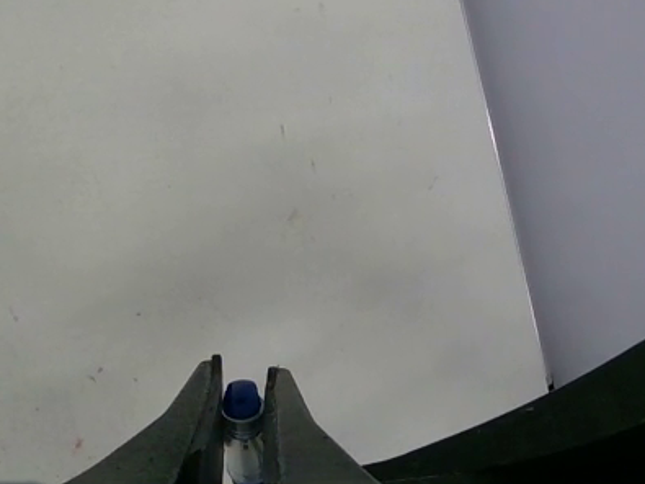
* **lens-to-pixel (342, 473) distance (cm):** 8.3
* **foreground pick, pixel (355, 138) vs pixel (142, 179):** pixel (142, 179)
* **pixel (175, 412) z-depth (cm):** 10.6
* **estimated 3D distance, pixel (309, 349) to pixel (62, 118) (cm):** 22.7
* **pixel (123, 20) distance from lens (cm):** 39.7
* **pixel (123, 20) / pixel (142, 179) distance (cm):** 9.8
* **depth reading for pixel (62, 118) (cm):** 35.8
